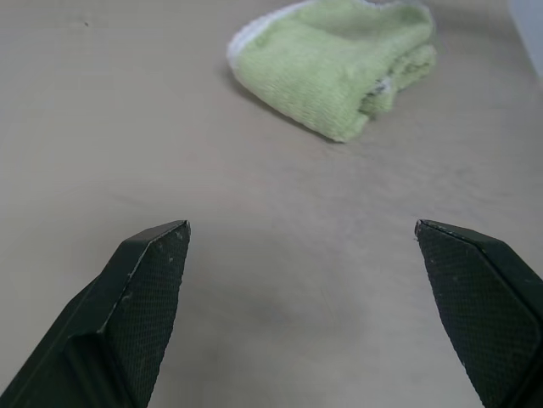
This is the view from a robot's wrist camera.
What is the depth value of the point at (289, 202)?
It's 19.8cm away.

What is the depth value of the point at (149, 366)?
It's 7.1cm away.

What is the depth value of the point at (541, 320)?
It's 5.7cm away.

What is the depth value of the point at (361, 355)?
It's 13.4cm away.

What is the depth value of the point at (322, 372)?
It's 13.0cm away.

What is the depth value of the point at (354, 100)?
It's 22.1cm away.

